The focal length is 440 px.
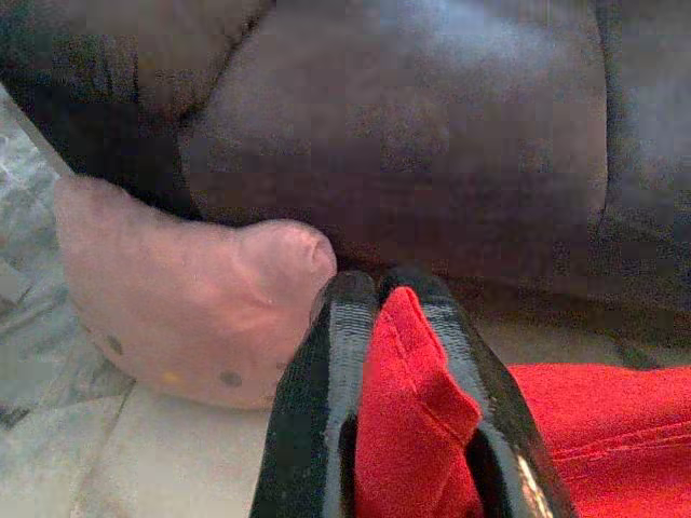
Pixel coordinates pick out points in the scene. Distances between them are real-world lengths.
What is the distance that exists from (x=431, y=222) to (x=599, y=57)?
0.946 ft

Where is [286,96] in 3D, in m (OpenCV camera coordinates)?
(-0.070, -0.182, 0.492)

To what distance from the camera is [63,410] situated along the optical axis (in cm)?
70.6

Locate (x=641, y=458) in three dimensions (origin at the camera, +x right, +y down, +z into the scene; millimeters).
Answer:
(61, 42, 89)

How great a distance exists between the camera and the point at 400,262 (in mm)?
561

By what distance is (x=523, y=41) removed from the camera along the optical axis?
0.514m

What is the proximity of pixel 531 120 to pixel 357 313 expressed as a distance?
0.468 m

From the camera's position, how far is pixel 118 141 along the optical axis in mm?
519

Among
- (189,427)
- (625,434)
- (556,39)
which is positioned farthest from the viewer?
(189,427)

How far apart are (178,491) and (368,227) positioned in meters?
0.469

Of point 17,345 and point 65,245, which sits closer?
point 65,245

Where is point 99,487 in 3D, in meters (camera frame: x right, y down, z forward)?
(-0.362, 0.336, 0.630)

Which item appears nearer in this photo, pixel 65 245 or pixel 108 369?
pixel 65 245

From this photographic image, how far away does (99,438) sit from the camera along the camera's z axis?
26.51 inches

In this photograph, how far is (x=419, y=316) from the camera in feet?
0.199

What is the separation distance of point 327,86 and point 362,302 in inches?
18.25

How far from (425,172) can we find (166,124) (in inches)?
11.44

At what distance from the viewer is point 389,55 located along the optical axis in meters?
0.503

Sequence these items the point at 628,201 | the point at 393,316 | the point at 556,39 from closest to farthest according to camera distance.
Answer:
1. the point at 393,316
2. the point at 628,201
3. the point at 556,39

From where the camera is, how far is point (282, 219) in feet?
1.775

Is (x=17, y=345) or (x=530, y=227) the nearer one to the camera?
(x=530, y=227)

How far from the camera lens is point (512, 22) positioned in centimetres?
54.0

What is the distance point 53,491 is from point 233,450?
264 millimetres
